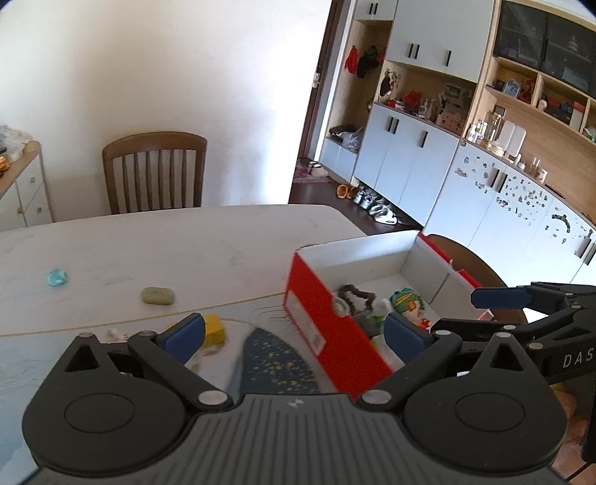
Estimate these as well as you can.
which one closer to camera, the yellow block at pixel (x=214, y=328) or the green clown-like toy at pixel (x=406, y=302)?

The yellow block

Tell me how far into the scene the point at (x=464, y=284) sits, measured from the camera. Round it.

42 cm

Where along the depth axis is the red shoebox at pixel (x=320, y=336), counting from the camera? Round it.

35 cm

